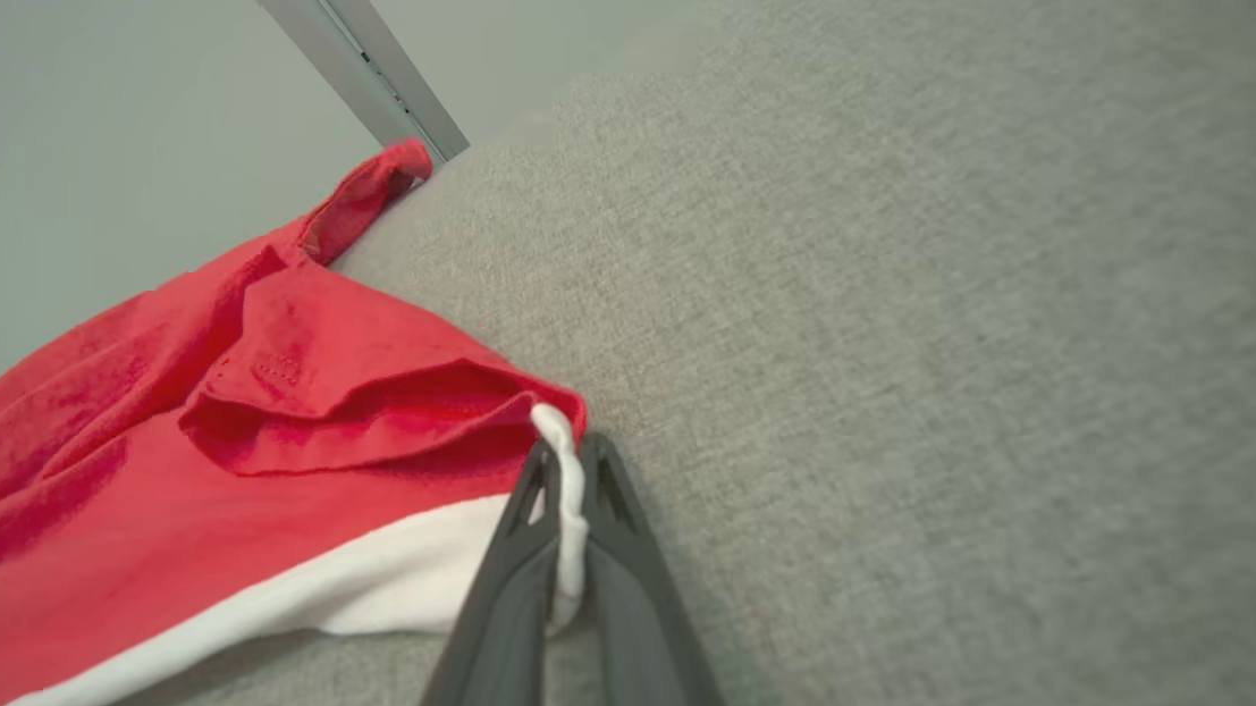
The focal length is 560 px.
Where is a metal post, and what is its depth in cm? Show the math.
Position in the image: (360, 73)
Opposite edges: (338, 94), (398, 42)
Apparent span = sqrt((398 - 338)^2 + (94 - 42)^2) = 79 px
Physical span: about 7.0 cm
Depth = focal length * physical span / apparent span = 560 * 7.0 / 79 = 49.6 cm
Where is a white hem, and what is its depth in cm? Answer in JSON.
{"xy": [562, 498], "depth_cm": 8.5}
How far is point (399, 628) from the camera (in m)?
0.106
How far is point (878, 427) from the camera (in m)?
0.087
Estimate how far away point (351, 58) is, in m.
0.484
